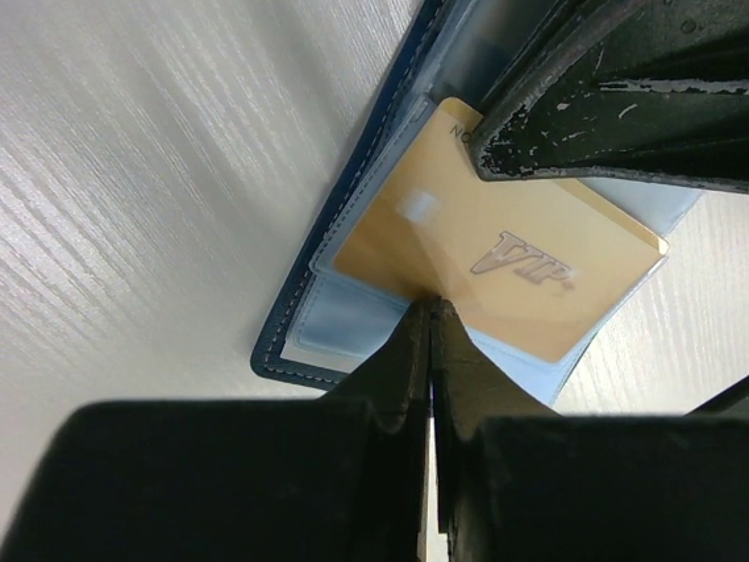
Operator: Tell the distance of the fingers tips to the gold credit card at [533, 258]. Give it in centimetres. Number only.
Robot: 3.3
